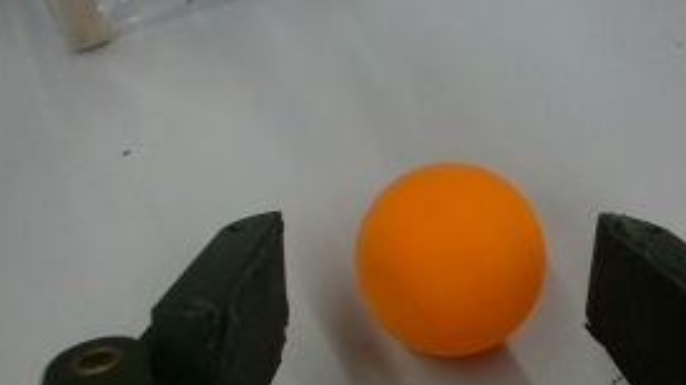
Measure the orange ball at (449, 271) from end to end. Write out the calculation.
Physical size ≈ 3.7 cm
Edge pixels: (449, 164), (449, 353)
Size in pixels = 353 − 164 = 189 px
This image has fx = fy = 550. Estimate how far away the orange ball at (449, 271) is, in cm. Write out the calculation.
Distance = focal length × physical size ÷ size in pixels = 550 × 3.7 ÷ 189 = 10.8 cm
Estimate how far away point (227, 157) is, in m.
0.143
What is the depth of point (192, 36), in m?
0.159
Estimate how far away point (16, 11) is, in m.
0.158
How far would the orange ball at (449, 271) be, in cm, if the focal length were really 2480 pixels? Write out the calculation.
Distance = focal length × physical size ÷ size in pixels = 2480 × 3.7 ÷ 189 = 48.6 cm
